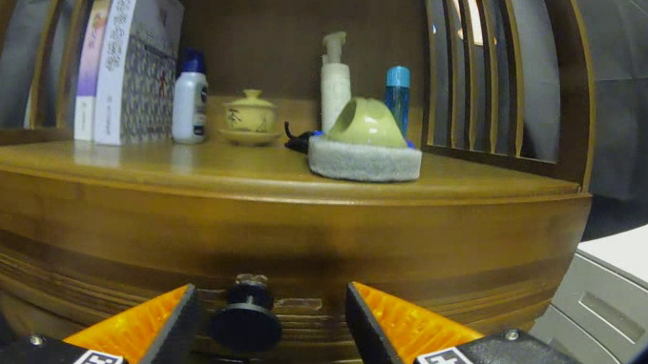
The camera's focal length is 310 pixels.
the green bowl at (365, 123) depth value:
20 cm.
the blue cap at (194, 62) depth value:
35 cm.
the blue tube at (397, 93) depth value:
43 cm.
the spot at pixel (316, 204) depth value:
17 cm.
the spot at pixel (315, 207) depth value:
17 cm.
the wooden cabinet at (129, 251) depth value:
16 cm.
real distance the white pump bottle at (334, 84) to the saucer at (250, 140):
15 cm.
